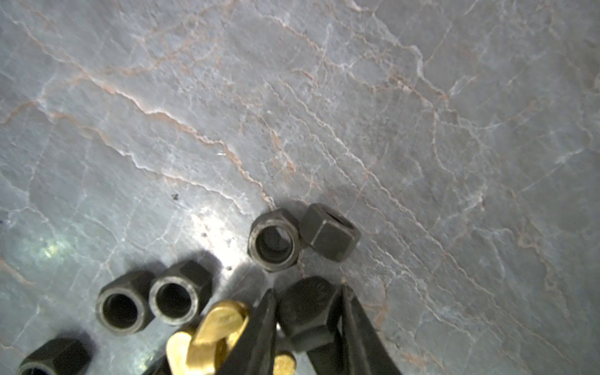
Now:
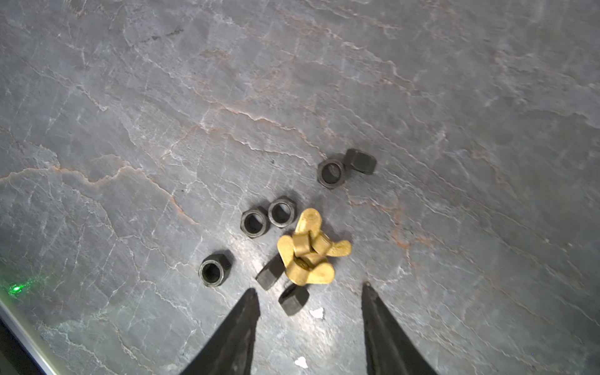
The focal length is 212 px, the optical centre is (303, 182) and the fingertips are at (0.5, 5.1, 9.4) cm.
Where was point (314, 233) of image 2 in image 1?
[232, 343]
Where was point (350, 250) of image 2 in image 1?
[293, 370]
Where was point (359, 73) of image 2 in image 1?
[355, 59]
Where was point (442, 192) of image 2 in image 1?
[457, 290]
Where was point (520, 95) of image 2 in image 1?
out of view
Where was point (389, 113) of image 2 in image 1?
[396, 145]
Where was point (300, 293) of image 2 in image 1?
out of view
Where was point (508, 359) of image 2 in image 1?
out of view
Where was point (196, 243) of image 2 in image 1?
[27, 316]
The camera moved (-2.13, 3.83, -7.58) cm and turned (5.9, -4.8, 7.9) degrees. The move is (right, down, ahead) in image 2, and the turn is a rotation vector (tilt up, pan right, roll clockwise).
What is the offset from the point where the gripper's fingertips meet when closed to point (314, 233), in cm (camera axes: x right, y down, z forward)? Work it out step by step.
Same point in image 1: (232, 343)
Lens distortion: small
Without the rotation = (232, 343) rotated by (-5.9, 4.8, -7.9) degrees = (271, 384)
Disparity in y = 384 - 233 = 151 px
Pixels from centre = 384 - 182 = 202 px
Depth = (focal length * move down - pixels from centre * move ahead) / disparity = (212 * 3.83 - 202 * (-7.58)) / 151 = (811.96 - (-1531.16)) / 151 = 2343.12 / 151 = 15.5 cm
Right of the camera ~ 0.8 cm
Down from the camera ~ 3.4 cm
From the fingertips = (right, down, depth) - fingertips = (0.8, 3.4, 15.5) - (0.5, 5.1, 9.4) = (0.3, -1.7, 6.1) cm
Between the fingers? no
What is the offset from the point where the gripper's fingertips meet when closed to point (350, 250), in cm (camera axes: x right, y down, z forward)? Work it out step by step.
Same point in image 1: (293, 370)
Lens distortion: small
Without the rotation = (293, 370) rotated by (-5.9, 4.8, -7.9) degrees = (341, 412)
Disparity in y = 412 - 250 = 162 px
Pixels from centre = 412 - 182 = 230 px
Depth = (focal length * move down - pixels from centre * move ahead) / disparity = (212 * 3.83 - 230 * (-7.58)) / 162 = (811.96 - (-1743.4)) / 162 = 2555.36 / 162 = 15.8 cm
Right of the camera ~ 3.5 cm
Down from the camera ~ 4.7 cm
From the fingertips = (right, down, depth) - fingertips = (3.5, 4.7, 15.8) - (0.5, 5.1, 9.4) = (3.0, -0.4, 6.4) cm
Between the fingers? no
